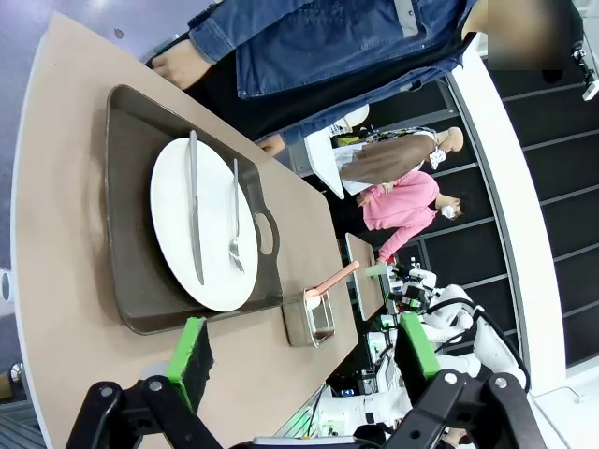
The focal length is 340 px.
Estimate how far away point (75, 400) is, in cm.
22.2
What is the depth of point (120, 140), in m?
0.358
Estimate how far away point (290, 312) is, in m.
0.667
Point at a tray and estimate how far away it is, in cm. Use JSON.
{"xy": [154, 304], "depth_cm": 35.6}
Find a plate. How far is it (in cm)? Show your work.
Pixel: (227, 287)
Endpoints: (175, 141), (232, 310)
Size in pixels = √((232 - 175)² + (310 - 141)²) = 178 px
Actual size ≈ 24.9 cm
Distance from the camera = focal length × actual size / size in pixels = 340 × 24.9 / 178 = 47.6 cm
